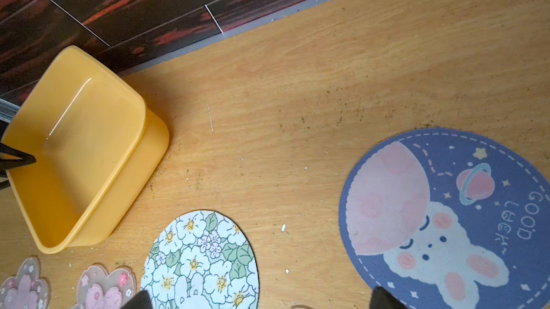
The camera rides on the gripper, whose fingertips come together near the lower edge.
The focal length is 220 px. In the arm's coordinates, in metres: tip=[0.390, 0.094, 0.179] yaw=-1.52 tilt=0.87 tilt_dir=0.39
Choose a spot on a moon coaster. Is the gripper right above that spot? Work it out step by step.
Moon coaster: at (451, 231)
Where the gripper would land: (310, 277)
Gap right in the picture ≈ 0.133 m
Gap up in the picture ≈ 0.040 m
Picture right, in the arm's axes = (cos(yaw), sin(yaw)) = (cos(-1.52), sin(-1.52)) = (0.051, -0.999)
Picture up, in the arm's axes = (-sin(yaw), cos(yaw)) = (0.999, 0.051)
Move = gap right × picture right + gap up × picture up = 0.133 × (0.051, -0.999) + 0.040 × (0.999, 0.051) = (0.047, -0.131) m
New position = tip + move = (0.390, 0.094) + (0.047, -0.131) = (0.437, -0.037) m
Distance to move = √(0.047² + (-0.131)²) = 0.139 m
Lined up (within 0.02 m)? 0.139 ≥ 0.02, so no
